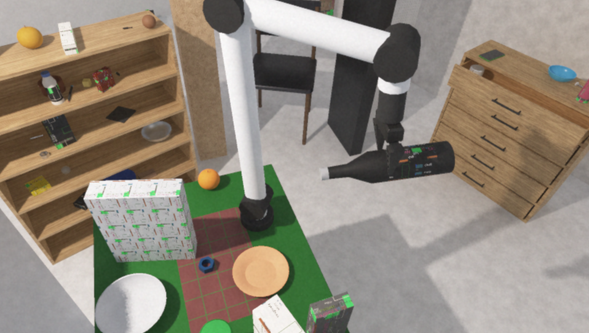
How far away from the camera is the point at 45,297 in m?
1.278

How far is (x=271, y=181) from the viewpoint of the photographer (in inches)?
51.79

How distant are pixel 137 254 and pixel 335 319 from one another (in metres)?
0.564

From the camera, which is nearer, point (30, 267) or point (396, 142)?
point (396, 142)

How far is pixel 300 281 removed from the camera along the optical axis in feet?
3.474

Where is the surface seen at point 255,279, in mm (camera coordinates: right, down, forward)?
(-107, 309, 1052)

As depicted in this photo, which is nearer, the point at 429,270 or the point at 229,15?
the point at 229,15

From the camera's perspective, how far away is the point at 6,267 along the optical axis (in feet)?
3.504

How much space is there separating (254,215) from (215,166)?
4.878ft

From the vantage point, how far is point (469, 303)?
6.385 ft

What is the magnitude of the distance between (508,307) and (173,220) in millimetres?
1781

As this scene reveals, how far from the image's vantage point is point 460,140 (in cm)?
242.0

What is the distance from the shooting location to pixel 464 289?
2.001 meters

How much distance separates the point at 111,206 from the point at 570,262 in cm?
235.4

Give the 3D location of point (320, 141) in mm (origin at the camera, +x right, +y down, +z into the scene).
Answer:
(187, -180, 2761)

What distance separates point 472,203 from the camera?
2411 millimetres

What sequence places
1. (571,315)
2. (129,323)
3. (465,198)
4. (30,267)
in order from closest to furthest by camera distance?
1. (129,323)
2. (30,267)
3. (571,315)
4. (465,198)
